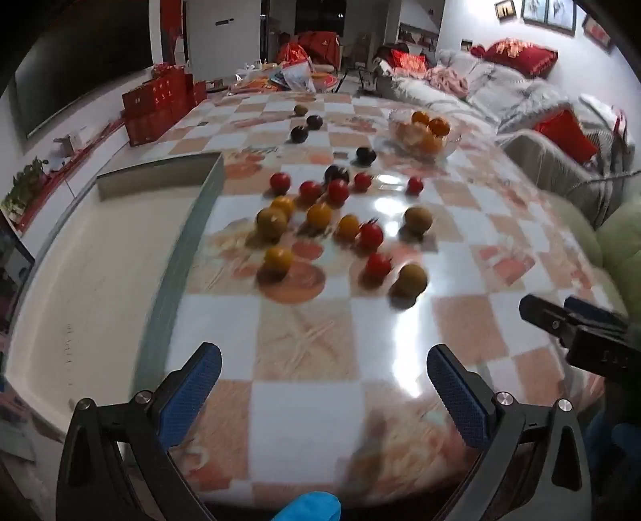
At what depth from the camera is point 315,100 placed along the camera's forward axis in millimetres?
468

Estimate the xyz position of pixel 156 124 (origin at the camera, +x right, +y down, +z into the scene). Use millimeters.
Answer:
(-1438, -1295, 1480)

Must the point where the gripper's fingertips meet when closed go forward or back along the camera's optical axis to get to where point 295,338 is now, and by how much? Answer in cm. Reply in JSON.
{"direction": "forward", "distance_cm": 2.6}

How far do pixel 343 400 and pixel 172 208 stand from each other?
0.242m

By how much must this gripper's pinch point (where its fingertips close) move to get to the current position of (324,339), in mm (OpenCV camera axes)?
(1, 8, 27)

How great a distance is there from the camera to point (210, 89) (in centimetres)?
73.3

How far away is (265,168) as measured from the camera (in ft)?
0.905

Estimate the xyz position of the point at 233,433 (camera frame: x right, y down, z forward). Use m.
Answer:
(-0.051, 0.090, 0.113)

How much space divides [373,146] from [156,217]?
0.312 meters

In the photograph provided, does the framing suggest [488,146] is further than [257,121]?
Yes

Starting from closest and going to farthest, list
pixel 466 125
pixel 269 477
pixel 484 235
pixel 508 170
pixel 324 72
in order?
pixel 269 477 → pixel 484 235 → pixel 508 170 → pixel 466 125 → pixel 324 72

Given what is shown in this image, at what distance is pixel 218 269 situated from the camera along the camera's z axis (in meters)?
0.185

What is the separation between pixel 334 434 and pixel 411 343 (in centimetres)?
8.0

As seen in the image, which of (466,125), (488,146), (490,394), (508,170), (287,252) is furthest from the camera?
(466,125)

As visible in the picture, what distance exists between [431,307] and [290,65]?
0.963 m

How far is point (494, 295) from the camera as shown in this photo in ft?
0.617

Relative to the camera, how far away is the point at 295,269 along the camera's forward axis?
19.1cm

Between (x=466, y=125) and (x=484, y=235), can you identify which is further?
(x=466, y=125)

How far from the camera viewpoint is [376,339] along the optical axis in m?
0.160

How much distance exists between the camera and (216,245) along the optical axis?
19.9 centimetres

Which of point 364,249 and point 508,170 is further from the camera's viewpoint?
point 508,170

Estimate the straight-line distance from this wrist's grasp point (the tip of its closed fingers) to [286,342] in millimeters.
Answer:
34

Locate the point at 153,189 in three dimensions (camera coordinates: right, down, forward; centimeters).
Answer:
(-21.2, -10.6, 24.1)

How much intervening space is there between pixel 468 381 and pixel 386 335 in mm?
90

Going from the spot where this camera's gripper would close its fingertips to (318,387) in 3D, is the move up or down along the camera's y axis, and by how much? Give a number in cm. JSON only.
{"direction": "down", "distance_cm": 3.3}

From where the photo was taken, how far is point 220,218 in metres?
0.218

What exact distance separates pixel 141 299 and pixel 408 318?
0.204 metres
